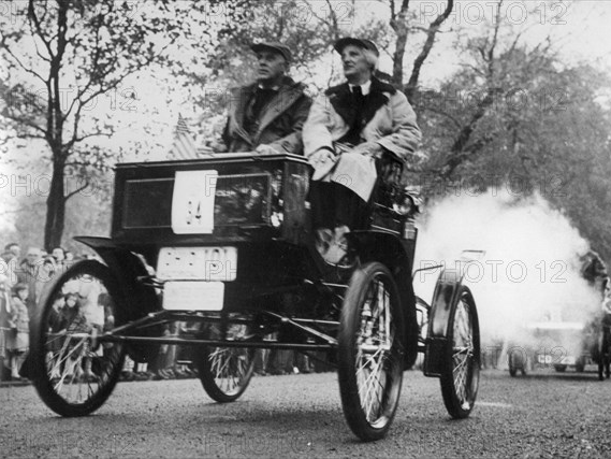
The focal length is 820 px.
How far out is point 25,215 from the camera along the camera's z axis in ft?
47.5

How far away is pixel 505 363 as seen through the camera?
1535 cm

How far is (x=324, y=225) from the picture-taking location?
14.9 feet

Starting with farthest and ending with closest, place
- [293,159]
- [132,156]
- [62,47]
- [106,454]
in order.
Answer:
[132,156], [62,47], [293,159], [106,454]

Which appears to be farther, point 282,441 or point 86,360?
point 86,360

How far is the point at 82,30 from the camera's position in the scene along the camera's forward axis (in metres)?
7.68

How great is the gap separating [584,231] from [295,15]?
25.9 ft

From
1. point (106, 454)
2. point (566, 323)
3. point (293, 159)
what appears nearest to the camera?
point (106, 454)

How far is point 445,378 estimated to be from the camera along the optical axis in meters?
5.08

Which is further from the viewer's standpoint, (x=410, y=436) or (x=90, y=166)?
(x=90, y=166)

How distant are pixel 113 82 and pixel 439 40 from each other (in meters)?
6.49

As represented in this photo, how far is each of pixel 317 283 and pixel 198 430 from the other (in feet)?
3.31

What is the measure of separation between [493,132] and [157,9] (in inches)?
314

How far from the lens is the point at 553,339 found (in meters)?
11.8

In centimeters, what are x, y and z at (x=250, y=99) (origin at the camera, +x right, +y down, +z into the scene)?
(-35, -84, 528)

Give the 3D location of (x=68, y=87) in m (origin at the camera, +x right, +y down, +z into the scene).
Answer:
(-2.19, -1.31, 7.56)

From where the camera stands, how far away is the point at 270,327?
16.2 feet

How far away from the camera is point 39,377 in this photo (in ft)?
14.1

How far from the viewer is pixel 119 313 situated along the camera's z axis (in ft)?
16.0

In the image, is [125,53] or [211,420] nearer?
[211,420]

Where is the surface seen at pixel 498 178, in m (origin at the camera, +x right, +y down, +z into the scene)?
(3.36, -0.88, 14.17)

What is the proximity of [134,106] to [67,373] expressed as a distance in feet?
11.5

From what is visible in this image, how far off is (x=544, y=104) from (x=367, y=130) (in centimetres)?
944
